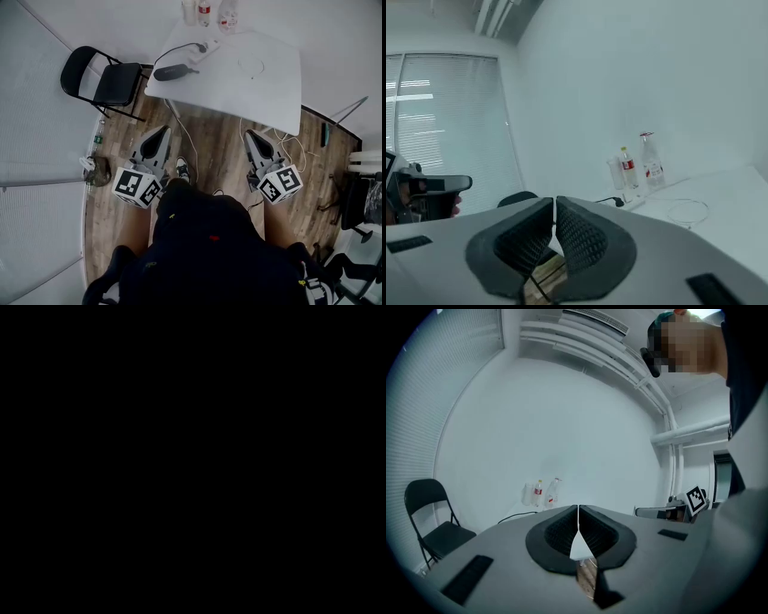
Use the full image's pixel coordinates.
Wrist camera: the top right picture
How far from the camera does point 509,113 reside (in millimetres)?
1308

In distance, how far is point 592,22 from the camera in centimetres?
71.3

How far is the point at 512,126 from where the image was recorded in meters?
1.314

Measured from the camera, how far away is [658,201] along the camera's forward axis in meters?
0.583

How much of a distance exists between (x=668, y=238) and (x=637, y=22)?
0.957 meters

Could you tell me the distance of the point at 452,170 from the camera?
932 millimetres

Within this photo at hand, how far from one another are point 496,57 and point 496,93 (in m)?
0.514

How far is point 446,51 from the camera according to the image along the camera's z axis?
0.839m

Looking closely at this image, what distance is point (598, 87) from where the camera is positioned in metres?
0.838

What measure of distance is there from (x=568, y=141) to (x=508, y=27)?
1.929 meters

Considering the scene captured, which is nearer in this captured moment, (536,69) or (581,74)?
(581,74)

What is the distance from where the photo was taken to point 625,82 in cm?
72.3

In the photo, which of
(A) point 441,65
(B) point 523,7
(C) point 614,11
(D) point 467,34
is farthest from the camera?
(B) point 523,7

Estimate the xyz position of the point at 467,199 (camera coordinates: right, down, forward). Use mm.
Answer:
(-943, 457, 996)

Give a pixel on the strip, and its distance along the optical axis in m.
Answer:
(635, 203), 0.629 m

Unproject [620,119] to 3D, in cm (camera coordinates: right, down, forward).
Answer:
(26.2, -19.3, 79.9)

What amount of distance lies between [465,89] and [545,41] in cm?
95.2
